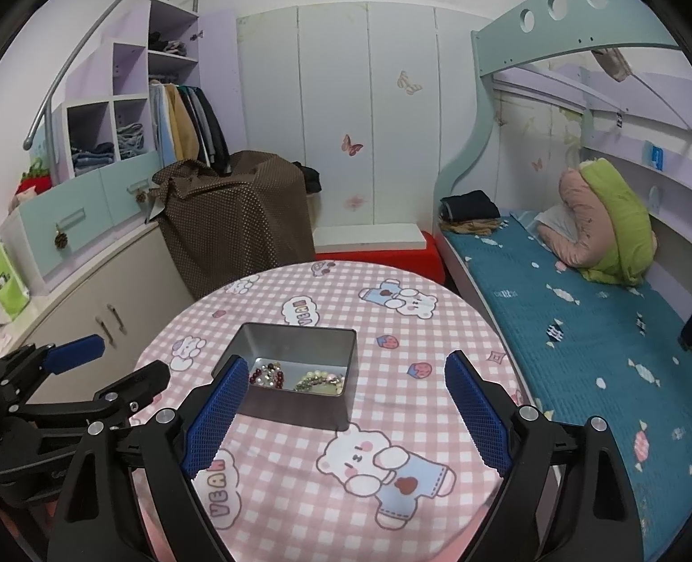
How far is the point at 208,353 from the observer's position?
0.379 meters

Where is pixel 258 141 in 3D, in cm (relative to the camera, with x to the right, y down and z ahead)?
(-52.7, -84.9, 146.8)

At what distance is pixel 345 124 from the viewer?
142.1cm

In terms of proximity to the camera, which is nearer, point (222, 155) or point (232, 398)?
point (232, 398)

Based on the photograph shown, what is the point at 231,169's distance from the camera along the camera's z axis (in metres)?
1.448

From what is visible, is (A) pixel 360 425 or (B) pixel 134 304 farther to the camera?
(B) pixel 134 304

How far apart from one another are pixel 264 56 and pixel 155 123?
2.537 ft

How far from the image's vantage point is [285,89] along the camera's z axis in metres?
1.303

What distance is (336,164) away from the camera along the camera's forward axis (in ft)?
5.079

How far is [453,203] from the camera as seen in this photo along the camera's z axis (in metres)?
1.410

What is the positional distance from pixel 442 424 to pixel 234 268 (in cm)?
94.3

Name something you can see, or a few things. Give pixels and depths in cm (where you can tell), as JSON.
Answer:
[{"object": "green bracelet", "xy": [318, 381]}, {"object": "tin", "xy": [300, 407], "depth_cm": 25.1}, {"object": "red box", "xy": [385, 257]}, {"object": "red bracelet", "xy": [268, 376]}]

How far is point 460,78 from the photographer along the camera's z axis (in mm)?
1203

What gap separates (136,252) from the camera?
80.5 centimetres

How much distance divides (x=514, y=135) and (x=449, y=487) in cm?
185.4

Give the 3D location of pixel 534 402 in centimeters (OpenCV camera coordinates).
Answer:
(48.8, 31.0, 54.4)

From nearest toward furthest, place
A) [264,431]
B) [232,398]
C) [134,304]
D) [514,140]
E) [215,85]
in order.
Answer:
1. [232,398]
2. [264,431]
3. [134,304]
4. [215,85]
5. [514,140]

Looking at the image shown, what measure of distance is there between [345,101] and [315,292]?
1345mm
